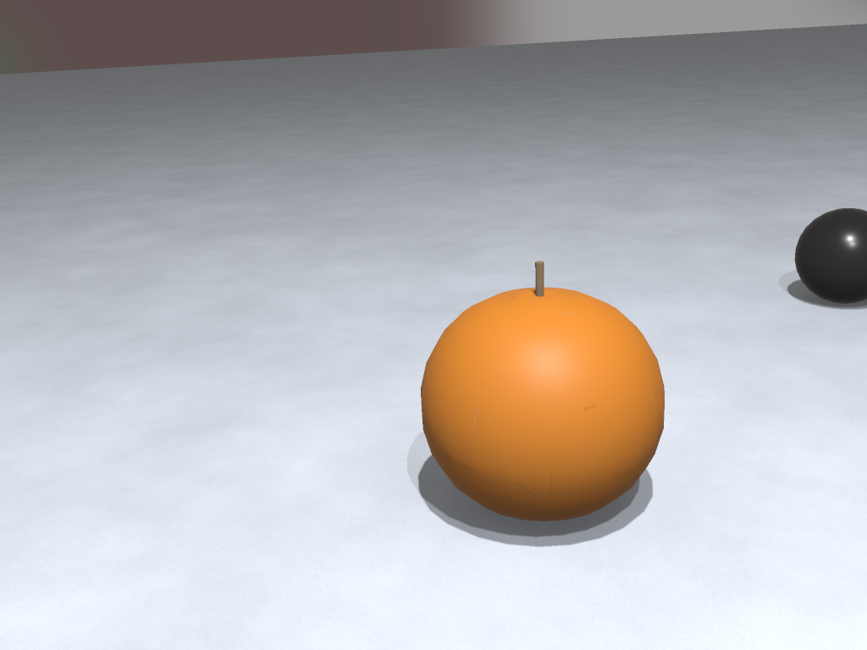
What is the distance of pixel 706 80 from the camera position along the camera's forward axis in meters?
1.826

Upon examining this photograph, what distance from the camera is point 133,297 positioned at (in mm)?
532

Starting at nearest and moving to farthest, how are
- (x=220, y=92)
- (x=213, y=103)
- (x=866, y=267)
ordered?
(x=866, y=267)
(x=213, y=103)
(x=220, y=92)

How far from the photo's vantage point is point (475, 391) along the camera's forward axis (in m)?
0.249

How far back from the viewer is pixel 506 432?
24.4 centimetres

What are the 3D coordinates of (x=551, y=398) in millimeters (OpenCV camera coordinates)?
(32, 20, 242)

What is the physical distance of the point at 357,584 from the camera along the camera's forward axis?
0.251 metres

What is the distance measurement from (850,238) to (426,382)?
267 millimetres

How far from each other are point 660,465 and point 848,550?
0.067 m

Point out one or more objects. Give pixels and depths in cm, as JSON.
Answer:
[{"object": "ball", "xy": [835, 256], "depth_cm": 43.7}]

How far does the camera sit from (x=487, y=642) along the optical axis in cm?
22.5

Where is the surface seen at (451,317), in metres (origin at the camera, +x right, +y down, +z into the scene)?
(0.009, -0.004, 0.468)

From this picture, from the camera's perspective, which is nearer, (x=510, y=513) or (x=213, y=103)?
(x=510, y=513)

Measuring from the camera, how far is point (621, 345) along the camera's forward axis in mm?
253

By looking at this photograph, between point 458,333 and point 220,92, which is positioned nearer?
point 458,333

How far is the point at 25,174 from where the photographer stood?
1.029m

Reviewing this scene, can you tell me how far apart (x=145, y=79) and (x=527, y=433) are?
295.0cm

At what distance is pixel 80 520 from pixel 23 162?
0.963 meters
